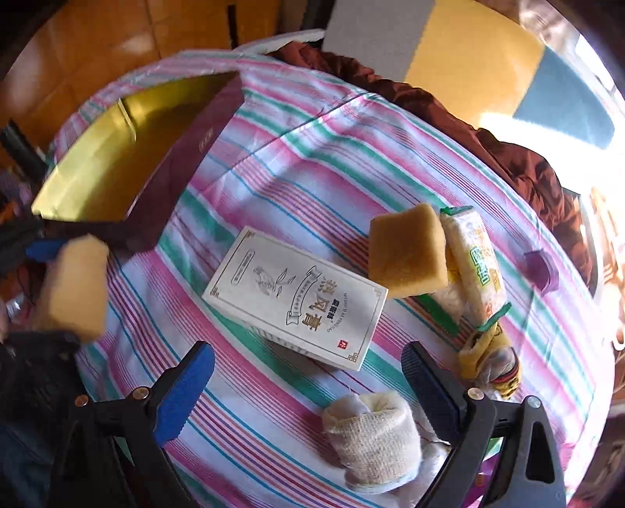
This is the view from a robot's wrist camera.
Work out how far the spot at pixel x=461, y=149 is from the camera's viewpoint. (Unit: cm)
Estimated at 27.4 centimetres.
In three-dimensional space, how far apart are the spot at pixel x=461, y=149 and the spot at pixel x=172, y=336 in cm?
Roughly 43.2 centimetres.
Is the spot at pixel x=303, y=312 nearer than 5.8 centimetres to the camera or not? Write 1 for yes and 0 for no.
0
